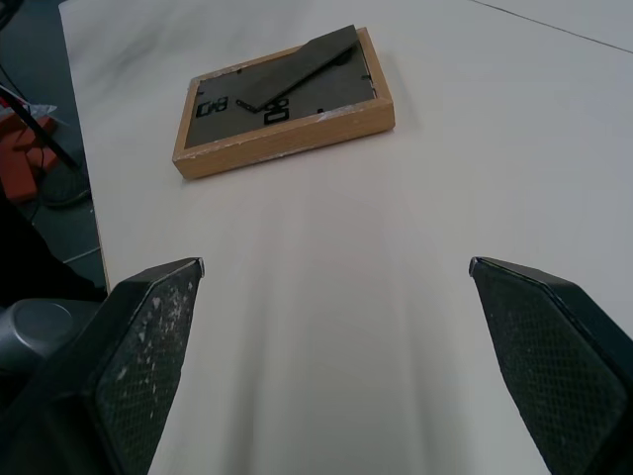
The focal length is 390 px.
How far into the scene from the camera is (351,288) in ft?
0.636

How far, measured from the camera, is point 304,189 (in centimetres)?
24.0

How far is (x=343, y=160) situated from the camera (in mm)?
248

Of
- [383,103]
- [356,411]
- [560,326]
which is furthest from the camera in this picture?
[383,103]

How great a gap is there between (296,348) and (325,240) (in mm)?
61

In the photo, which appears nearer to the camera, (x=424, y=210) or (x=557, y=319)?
(x=557, y=319)

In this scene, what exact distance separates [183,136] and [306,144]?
0.290 ft

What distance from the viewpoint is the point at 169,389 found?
78 millimetres

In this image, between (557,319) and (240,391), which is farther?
(240,391)

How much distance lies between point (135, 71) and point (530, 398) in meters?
0.435

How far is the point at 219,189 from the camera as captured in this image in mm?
260

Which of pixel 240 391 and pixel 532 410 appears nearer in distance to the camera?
pixel 532 410

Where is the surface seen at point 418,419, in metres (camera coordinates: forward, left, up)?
(0.154, -0.043, -0.072)

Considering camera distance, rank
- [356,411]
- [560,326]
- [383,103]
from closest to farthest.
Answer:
[560,326]
[356,411]
[383,103]

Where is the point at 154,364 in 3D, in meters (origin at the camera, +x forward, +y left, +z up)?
(0.071, 0.029, -0.023)

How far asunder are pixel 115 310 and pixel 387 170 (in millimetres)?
193

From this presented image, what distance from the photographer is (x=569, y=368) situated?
65mm

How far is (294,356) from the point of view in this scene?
182mm

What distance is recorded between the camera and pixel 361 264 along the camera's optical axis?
0.200m

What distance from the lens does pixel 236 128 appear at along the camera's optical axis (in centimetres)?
26.0

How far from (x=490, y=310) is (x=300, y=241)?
13.4 cm

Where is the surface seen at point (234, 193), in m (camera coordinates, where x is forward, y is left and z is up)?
(0.253, 0.049, 0.029)

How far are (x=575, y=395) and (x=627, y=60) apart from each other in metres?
0.265
